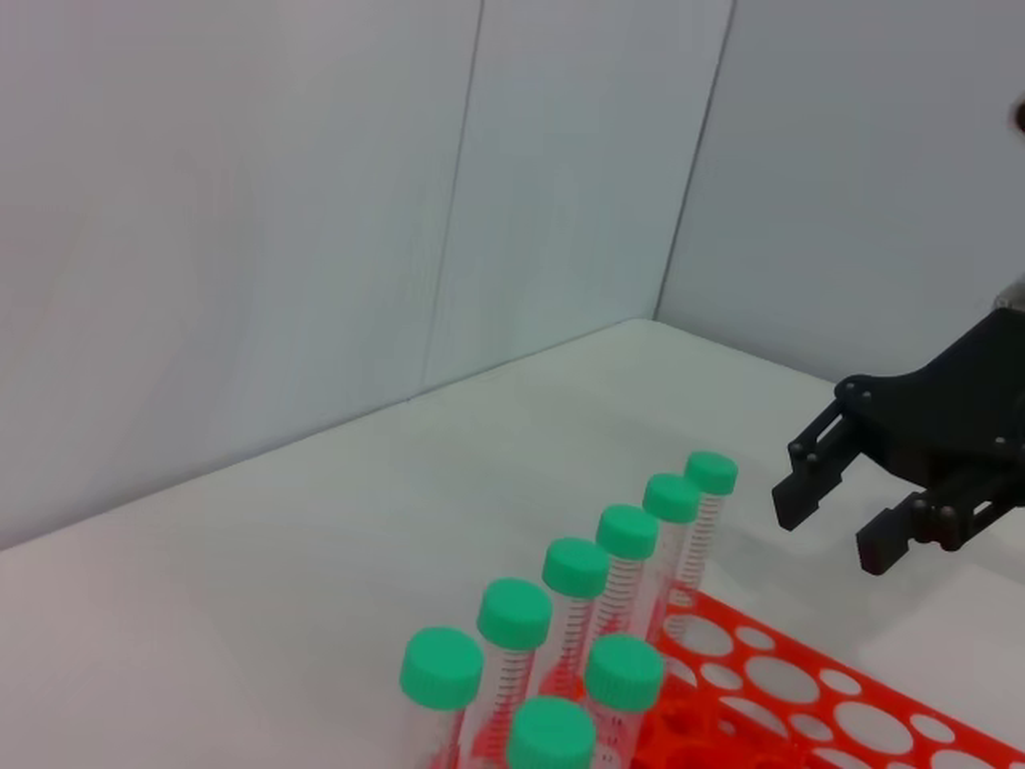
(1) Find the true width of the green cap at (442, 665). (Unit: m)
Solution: 0.020 m.
